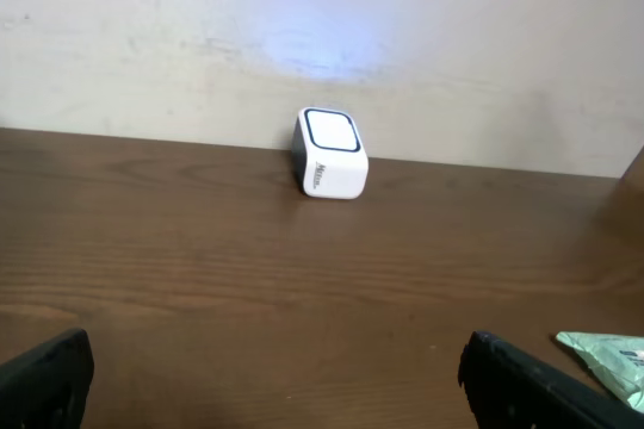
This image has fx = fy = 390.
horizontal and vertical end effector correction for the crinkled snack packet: right by 0.295 m, down by 0.181 m
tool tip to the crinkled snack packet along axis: 0.173 m
